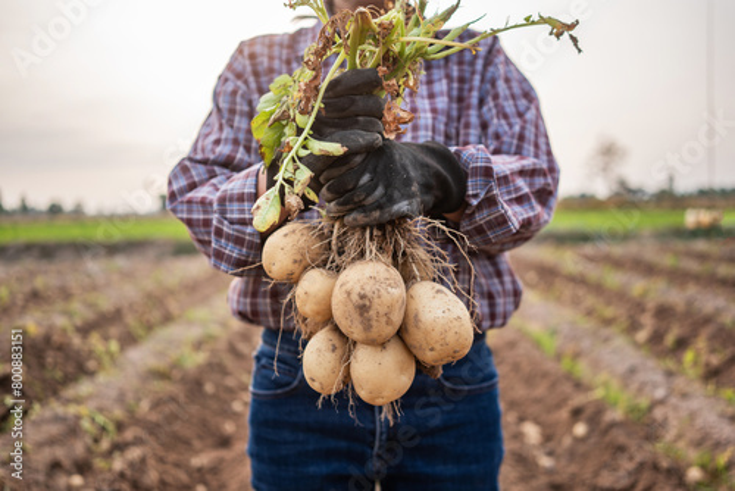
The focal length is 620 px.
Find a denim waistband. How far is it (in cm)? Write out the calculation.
Pixel: (296, 340)
Opposite edges: (263, 340), (484, 337)
Apparent span = √((484 - 263)² + (340 - 337)²) = 221 px
True span ≈ 33.3 cm
Depth = focal length · true span / apparent span = 620 · 33.3 / 221 = 93.4 cm
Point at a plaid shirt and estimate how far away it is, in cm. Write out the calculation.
Pixel: (441, 112)
Opposite edges: (171, 180), (553, 162)
Apparent span = √((553 - 171)² + (180 - 162)²) = 382 px
True span ≈ 58.2 cm
Depth = focal length · true span / apparent span = 620 · 58.2 / 382 = 94.5 cm
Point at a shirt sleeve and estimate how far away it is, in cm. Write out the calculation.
Pixel: (221, 180)
Opposite edges: (218, 268), (238, 50)
Apparent span = √((238 - 218)² + (268 - 50)²) = 219 px
True span ≈ 31.9 cm
Depth = focal length · true span / apparent span = 620 · 31.9 / 219 = 90.3 cm
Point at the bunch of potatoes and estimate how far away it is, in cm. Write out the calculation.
Pixel: (365, 318)
Opposite edges: (263, 255), (441, 365)
Apparent span = √((441 - 263)² + (365 - 255)²) = 209 px
True span ≈ 24.7 cm
Depth = focal length · true span / apparent span = 620 · 24.7 / 209 = 73.3 cm
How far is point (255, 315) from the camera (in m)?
0.936
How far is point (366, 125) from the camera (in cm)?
73.6
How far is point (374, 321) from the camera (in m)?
0.701
